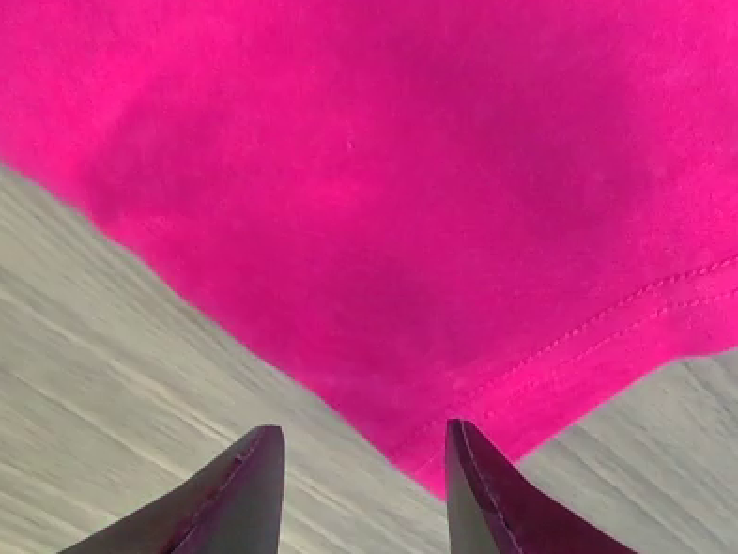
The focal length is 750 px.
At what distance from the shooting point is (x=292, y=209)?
149mm

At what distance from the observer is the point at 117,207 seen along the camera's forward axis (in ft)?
0.484

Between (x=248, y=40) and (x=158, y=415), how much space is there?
93 mm

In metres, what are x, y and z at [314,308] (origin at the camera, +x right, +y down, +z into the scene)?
(-0.012, 0.007, 0.162)

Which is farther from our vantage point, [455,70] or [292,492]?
[292,492]

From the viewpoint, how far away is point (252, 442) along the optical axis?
12.9 centimetres

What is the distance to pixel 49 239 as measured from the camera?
0.494 feet

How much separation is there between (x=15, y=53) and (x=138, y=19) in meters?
0.022

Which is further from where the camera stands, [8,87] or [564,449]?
[564,449]

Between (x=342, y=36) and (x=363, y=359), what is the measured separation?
0.236ft

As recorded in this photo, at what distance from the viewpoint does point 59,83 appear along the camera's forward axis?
5.26 inches

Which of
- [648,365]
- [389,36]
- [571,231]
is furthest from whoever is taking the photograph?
[648,365]

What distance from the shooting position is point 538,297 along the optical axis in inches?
6.34

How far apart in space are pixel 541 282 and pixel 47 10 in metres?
0.106

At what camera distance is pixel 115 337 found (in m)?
0.165

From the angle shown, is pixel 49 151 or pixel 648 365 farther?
pixel 648 365

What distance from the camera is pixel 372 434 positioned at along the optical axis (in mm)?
184

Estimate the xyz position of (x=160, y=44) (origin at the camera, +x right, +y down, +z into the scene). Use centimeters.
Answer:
(-3.5, -3.9, 13.1)

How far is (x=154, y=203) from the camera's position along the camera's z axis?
14.7 cm

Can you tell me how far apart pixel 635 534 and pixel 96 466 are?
0.152 m

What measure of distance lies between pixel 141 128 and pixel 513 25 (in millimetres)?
68

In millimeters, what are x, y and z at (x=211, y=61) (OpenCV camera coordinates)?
(-27, -37, 133)

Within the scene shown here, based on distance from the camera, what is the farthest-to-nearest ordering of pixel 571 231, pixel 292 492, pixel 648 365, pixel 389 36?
pixel 292 492 → pixel 648 365 → pixel 571 231 → pixel 389 36
